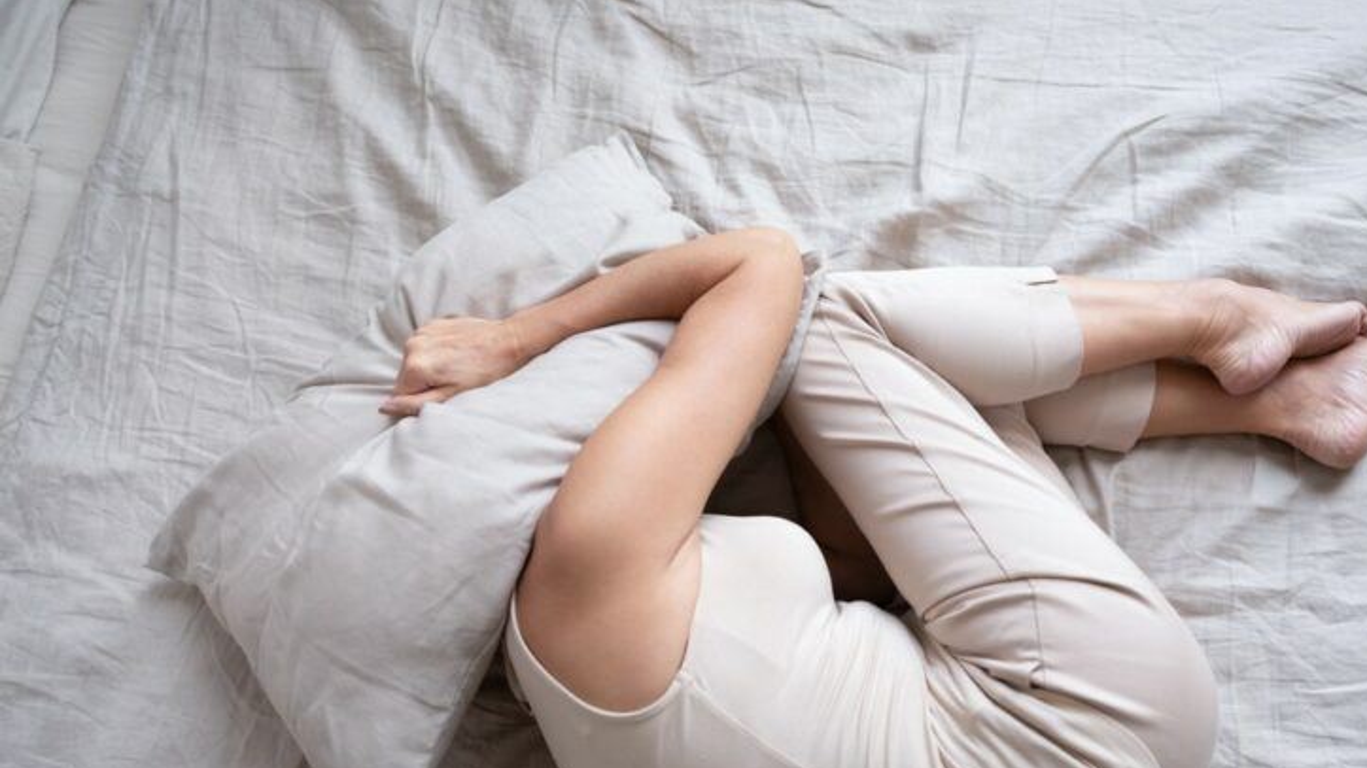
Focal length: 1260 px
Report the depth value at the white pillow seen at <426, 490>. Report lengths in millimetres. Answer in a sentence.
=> From the viewpoint of this photo, the white pillow seen at <426, 490> is 1023 mm away.
